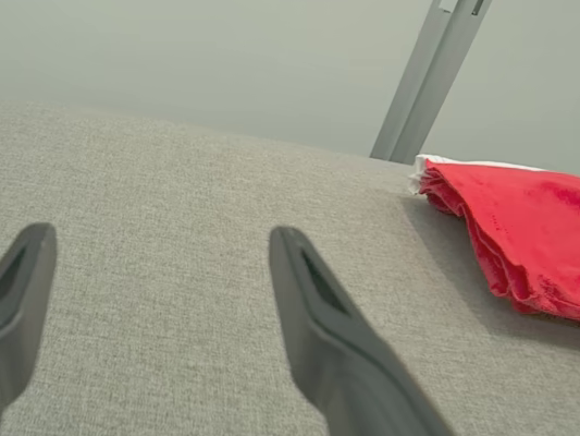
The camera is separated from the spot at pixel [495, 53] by 31.7 in.
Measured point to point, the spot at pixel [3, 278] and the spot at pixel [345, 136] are 30.7 in apart.
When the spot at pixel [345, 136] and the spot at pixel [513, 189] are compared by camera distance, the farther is the spot at pixel [345, 136].
